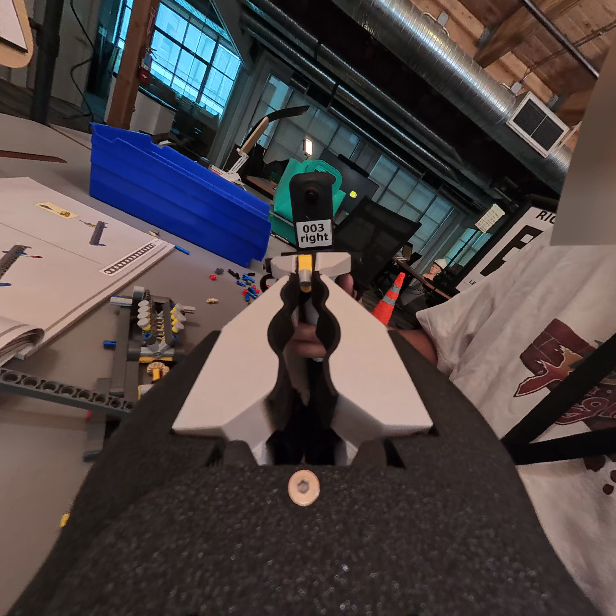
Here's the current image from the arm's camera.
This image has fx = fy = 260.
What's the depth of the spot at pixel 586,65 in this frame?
2.168 m
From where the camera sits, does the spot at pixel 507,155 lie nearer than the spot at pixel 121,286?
nope
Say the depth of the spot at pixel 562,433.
0.210 m
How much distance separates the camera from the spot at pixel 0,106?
2.446 m
